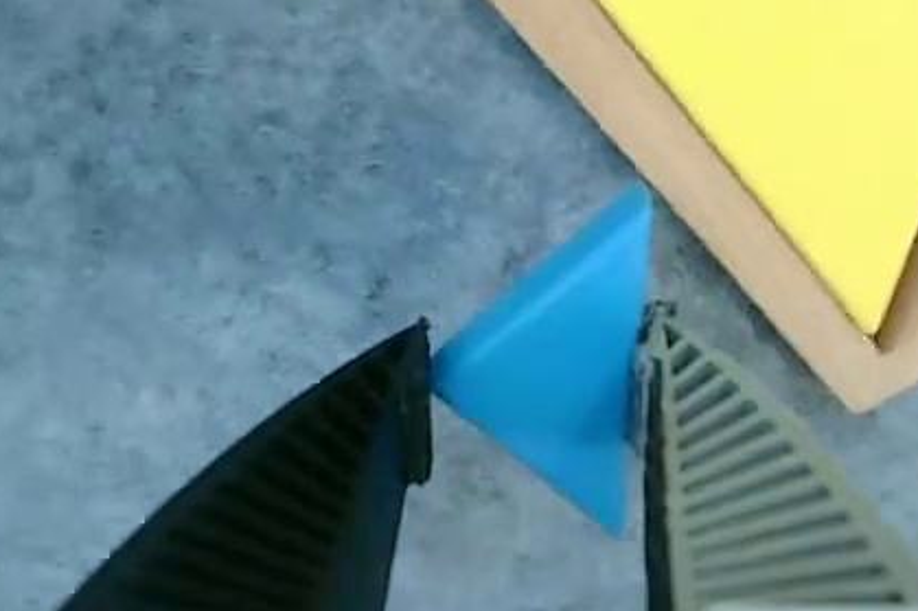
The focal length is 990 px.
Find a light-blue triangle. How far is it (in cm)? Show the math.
Position in the image: (551, 384)
Edge pixels: (449, 341), (634, 360)
Size in the image = √((634 - 449)² + (360 - 341)²) = 186 px
Actual size ≈ 2.4 cm
Distance = focal length × actual size / size in the image = 990 × 2.4 / 186 = 12.8 cm
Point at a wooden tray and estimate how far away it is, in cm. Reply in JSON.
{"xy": [605, 62], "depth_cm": 12.5}
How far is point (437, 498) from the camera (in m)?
0.18
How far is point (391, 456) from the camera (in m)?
0.11
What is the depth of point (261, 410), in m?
0.17
